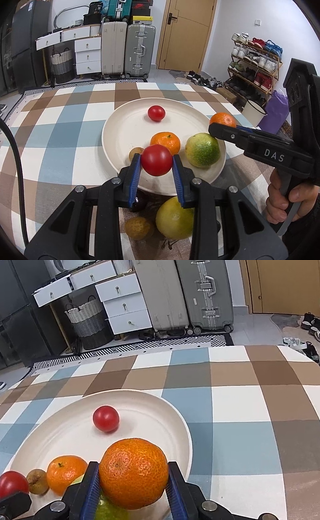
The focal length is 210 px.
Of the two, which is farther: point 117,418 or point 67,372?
point 67,372

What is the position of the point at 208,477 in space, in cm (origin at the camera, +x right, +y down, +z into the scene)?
(4.8, 8.1, 17.7)

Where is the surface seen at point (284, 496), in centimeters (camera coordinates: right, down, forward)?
(11.6, 8.9, 14.1)

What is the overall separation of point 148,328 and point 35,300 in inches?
52.96

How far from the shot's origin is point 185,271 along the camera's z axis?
1.72m

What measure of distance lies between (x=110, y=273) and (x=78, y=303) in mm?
975

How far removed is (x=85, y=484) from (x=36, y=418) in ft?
0.99

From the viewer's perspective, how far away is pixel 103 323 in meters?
2.24

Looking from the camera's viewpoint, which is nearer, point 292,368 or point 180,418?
point 180,418

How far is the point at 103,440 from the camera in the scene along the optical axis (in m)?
0.24

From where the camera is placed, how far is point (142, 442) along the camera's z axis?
114 millimetres

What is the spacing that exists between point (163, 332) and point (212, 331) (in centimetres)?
49.7

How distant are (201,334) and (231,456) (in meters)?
1.90

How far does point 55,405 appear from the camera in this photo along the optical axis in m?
0.34

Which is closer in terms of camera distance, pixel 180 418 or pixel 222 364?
pixel 180 418

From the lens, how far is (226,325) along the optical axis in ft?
6.36

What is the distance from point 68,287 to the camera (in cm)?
175.4

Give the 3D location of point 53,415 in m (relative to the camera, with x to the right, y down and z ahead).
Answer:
(-0.150, 0.033, 0.260)

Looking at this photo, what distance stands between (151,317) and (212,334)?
24.60 inches

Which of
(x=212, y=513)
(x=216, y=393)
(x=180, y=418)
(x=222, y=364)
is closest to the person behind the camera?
(x=212, y=513)

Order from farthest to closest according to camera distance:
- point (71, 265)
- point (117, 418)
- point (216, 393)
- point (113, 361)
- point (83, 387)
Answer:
point (71, 265) → point (113, 361) → point (83, 387) → point (216, 393) → point (117, 418)

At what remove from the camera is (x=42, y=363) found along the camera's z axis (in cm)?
240.5

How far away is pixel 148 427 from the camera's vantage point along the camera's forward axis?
23.7 centimetres
